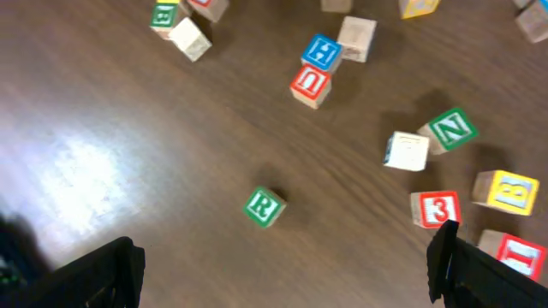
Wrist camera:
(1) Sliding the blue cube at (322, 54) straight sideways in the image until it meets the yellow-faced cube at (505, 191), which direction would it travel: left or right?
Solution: right
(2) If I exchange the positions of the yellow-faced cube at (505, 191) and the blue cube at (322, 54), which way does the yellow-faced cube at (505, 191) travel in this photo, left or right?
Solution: left
